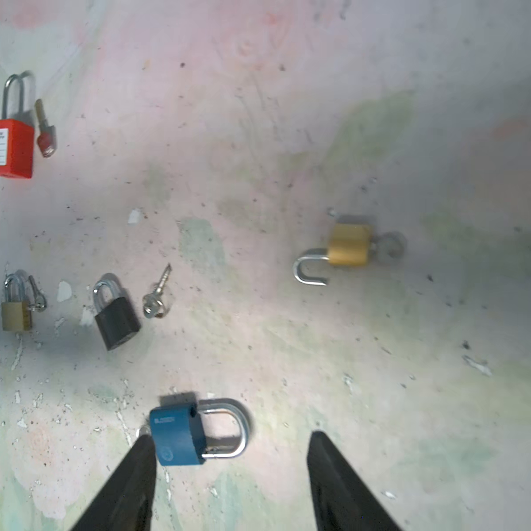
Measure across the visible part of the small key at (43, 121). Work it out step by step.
Physical size ≈ 5.1 cm
Opposite edges: (42, 100), (47, 157)
Size in the image = √((47 − 42)² + (157 − 100)²) = 57 px
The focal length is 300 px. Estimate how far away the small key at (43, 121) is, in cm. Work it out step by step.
Distance from the camera = focal length × physical size / size in the image = 300 × 5.1 / 57 = 26.8 cm
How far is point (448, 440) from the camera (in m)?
0.149
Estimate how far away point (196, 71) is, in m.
0.206
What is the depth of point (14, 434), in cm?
30.8
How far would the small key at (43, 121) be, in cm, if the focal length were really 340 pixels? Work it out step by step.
Distance from the camera = focal length × physical size / size in the image = 340 × 5.1 / 57 = 30.4 cm
